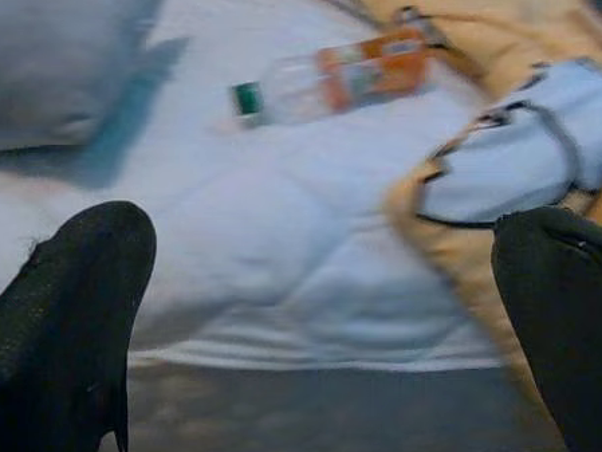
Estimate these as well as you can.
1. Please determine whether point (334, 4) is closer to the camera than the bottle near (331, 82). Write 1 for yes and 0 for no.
0
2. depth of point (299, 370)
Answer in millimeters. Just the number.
416
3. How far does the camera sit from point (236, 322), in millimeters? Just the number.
406
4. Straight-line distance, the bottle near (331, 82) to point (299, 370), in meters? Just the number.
0.238
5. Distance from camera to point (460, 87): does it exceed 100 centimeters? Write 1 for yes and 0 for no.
0
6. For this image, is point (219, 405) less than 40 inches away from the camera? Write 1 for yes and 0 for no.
1
